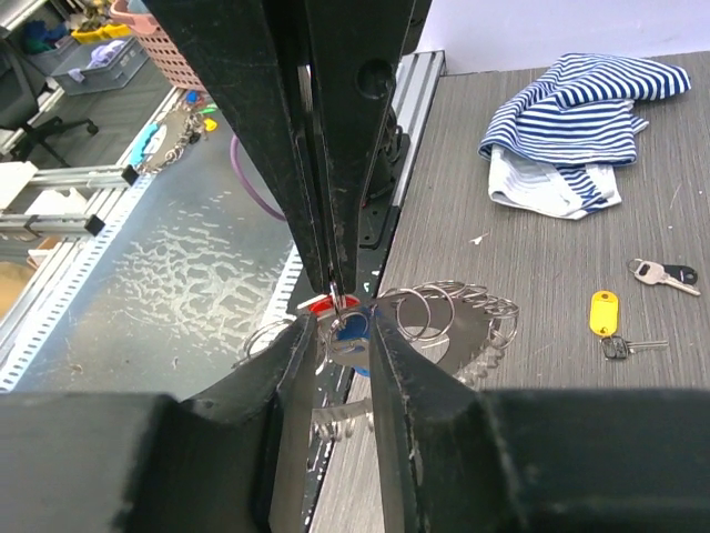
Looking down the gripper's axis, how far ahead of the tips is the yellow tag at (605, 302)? 16.0 cm
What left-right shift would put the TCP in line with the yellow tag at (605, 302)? 24.6 cm right
